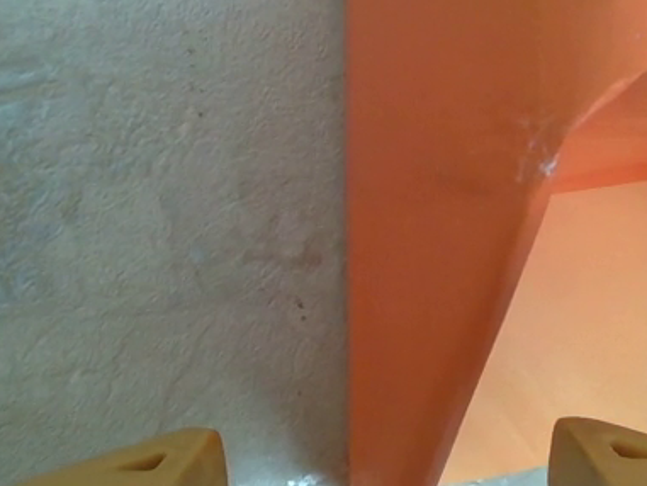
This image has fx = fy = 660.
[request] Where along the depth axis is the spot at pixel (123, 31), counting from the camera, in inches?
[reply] 4.4 in.
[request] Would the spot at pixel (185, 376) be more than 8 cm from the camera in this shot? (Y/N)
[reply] Y.
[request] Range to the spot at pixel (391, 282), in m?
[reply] 0.100 m.
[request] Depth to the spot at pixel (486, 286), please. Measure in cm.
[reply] 7.7 cm.
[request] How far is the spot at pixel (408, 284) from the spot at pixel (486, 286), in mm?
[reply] 19 mm.
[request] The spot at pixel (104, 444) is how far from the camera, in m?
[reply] 0.113 m.
